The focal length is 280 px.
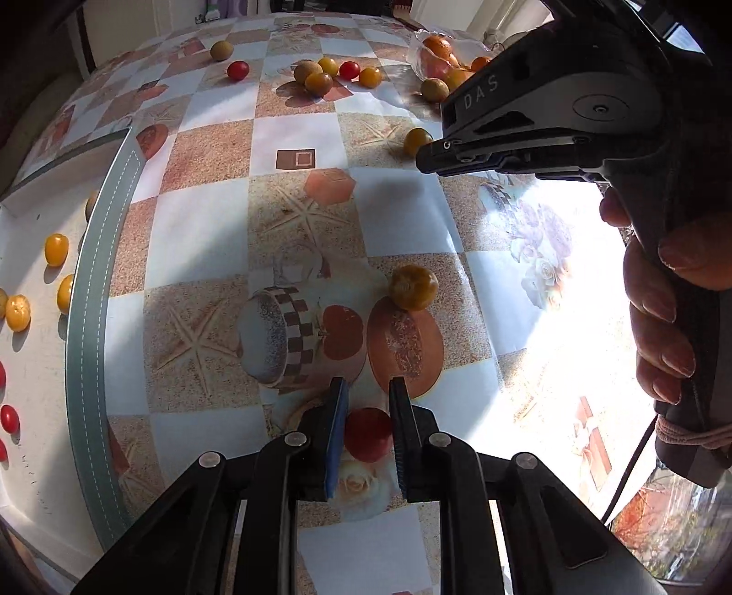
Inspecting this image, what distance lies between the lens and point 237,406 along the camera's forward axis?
0.12 m

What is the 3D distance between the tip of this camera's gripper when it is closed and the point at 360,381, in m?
0.004

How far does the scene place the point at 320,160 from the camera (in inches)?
6.38

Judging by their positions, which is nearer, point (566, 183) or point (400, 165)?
point (400, 165)

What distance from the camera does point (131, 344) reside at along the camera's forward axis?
0.11 meters

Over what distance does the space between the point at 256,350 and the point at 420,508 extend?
0.12m

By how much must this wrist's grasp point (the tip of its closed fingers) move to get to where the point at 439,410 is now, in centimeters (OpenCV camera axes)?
(3.7, 1.6, 0.6)

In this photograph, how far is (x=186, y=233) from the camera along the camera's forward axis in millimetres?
131

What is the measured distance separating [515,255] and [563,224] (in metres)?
0.09

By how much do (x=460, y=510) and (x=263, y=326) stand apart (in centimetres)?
11.3

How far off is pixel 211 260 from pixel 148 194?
0.08 m

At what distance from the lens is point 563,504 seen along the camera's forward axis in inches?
1.76

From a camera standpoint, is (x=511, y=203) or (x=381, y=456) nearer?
(x=381, y=456)

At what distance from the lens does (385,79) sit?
209 millimetres

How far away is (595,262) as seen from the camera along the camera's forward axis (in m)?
0.20

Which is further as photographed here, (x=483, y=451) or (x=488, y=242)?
(x=488, y=242)

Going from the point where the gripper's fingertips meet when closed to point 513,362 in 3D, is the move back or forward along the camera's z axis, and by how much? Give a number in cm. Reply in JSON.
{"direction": "forward", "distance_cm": 2.2}

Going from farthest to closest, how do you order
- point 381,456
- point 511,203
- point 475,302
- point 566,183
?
point 566,183 > point 511,203 > point 475,302 > point 381,456

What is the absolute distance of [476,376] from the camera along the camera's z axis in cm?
14.5

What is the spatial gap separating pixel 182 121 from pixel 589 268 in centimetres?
37.2

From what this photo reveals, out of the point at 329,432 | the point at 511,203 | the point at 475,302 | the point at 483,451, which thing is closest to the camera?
the point at 329,432

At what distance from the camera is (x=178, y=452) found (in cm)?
10.2

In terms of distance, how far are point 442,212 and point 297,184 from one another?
0.306 feet

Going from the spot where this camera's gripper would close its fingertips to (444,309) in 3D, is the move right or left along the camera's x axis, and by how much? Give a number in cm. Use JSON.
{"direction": "right", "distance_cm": 4.2}

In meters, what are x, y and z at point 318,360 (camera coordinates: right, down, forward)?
(-0.024, 0.023, 0.130)

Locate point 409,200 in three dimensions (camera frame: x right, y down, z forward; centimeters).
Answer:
(2.6, -7.1, 16.7)

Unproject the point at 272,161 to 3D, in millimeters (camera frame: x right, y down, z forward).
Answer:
(-62, -96, 155)
